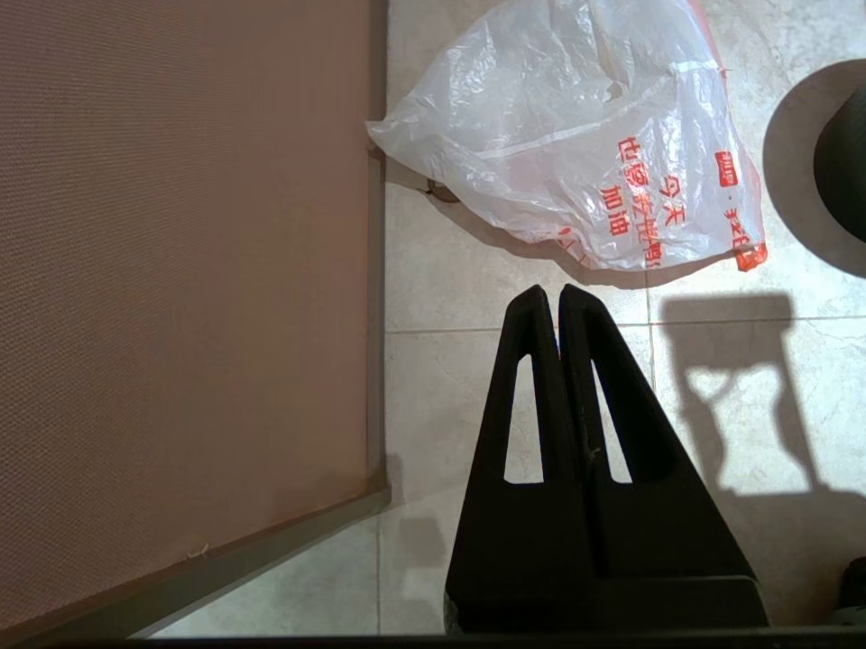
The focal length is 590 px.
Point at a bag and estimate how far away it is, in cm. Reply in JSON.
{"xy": [562, 115], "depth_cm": 65.2}
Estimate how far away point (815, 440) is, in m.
0.640
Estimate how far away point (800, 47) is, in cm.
73.0
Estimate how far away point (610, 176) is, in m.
0.577
